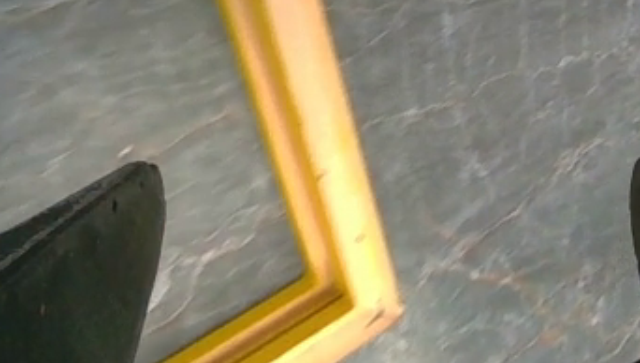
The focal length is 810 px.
Find the depth of pixel (145, 236). In cm, please.
14.5 cm.

What depth would a depth sensor at the camera report for pixel (193, 167) in cm?
22.8 cm.

At what distance from the camera does pixel (234, 330) appear in cm?
25.2 cm.

what depth is pixel (421, 75) at
In cm, please.
25.7 cm.

